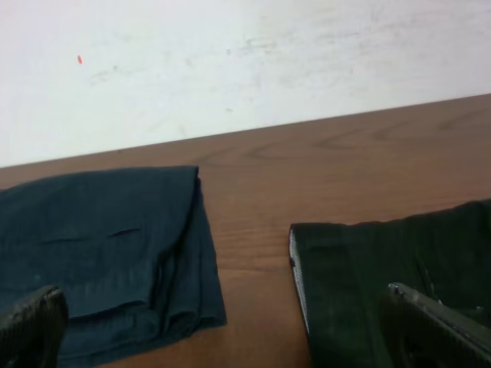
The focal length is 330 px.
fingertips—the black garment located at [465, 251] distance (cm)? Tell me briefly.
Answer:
Approximately 28.5cm.
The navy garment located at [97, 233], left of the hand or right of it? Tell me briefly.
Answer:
Hmm, left.
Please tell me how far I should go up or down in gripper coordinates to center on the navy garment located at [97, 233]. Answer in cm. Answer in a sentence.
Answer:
Shift 11.1cm down.
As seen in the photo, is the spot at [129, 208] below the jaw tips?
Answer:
No.
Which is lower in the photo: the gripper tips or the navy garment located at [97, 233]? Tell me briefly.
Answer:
In the photo, the gripper tips appear lower than the navy garment located at [97, 233].
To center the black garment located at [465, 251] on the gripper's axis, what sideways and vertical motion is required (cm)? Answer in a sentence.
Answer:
Go 21.0cm right and 10.7cm down.
